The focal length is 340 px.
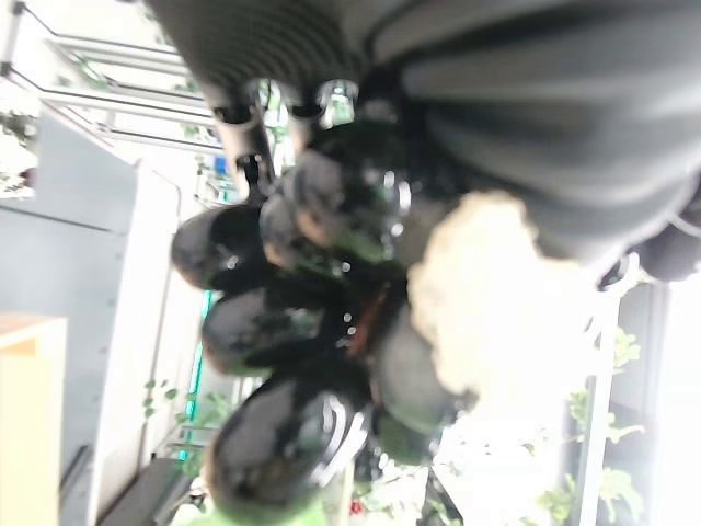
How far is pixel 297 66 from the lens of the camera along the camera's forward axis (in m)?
0.084

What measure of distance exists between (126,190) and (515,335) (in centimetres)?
78.6

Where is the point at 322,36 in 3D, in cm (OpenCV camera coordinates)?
(-0.7, -5.1, 7.2)

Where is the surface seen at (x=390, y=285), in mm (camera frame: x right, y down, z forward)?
(6, 0, 69)

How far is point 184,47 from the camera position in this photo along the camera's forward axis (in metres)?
0.088

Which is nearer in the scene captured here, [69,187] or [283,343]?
[283,343]

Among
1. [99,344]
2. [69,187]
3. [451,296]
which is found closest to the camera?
[451,296]

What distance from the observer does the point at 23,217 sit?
447 mm

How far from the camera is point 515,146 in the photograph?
5.7 cm

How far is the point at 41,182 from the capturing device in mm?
466

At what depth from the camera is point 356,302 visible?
0.253 feet

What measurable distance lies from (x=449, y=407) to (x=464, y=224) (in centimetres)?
3.3

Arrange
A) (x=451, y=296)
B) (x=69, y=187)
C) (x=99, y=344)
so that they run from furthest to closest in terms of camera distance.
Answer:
(x=99, y=344)
(x=69, y=187)
(x=451, y=296)

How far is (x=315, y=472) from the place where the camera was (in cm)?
6.2

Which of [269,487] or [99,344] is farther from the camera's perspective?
[99,344]

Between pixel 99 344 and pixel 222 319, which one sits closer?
pixel 222 319

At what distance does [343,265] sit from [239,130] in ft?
0.295

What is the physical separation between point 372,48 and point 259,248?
0.047 m

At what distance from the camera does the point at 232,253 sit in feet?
0.269

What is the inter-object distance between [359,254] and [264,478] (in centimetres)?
4.2

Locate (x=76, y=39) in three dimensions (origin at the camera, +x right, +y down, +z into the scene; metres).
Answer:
(-0.813, -0.705, 0.999)

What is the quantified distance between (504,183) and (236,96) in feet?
0.298

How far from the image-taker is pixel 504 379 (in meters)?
0.061
